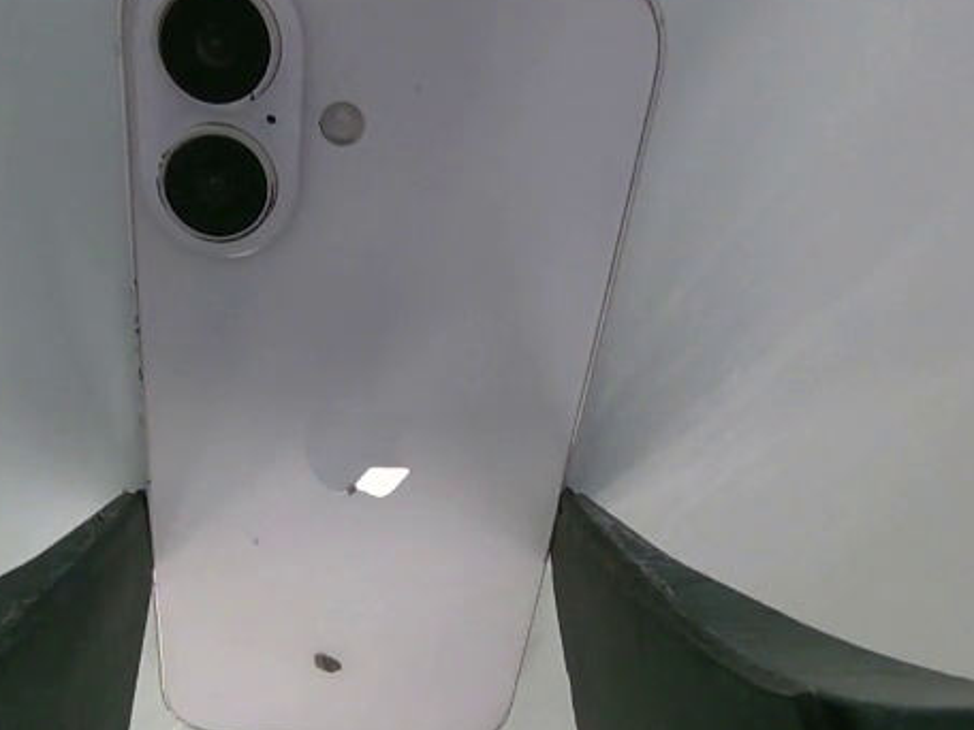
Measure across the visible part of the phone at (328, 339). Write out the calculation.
Actual span ~ 7.3 cm
Opposite edges: (139, 324), (591, 360)
Span in the image = sqrt((591 - 139)**2 + (360 - 324)**2) = 453 px
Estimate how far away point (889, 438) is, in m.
0.138
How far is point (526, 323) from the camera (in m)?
0.131
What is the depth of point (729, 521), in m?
0.147
